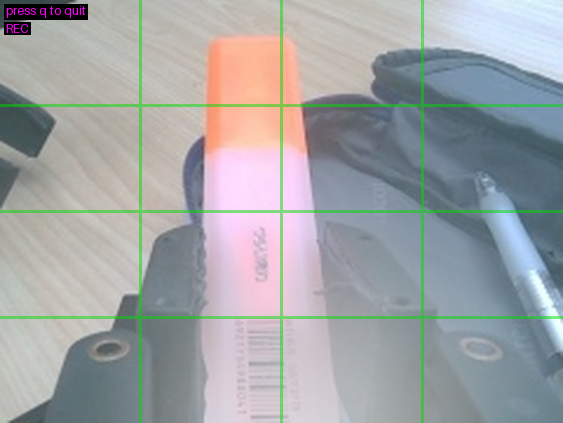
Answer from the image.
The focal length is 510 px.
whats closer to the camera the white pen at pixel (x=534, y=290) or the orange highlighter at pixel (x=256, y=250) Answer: The orange highlighter
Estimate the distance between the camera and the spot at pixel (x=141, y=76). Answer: 33.0 cm
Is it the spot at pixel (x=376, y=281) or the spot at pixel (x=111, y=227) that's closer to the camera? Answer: The spot at pixel (x=376, y=281)
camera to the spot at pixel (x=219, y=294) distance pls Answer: 9.2 cm
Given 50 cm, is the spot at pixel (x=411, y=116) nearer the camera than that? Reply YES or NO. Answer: YES
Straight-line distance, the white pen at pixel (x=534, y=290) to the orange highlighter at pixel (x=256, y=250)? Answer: 12.9 cm
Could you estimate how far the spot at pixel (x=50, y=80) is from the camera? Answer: 32.8 cm
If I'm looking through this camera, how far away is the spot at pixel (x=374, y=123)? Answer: 25.9 cm
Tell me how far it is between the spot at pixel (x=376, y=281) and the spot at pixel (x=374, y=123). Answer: 18.8 cm
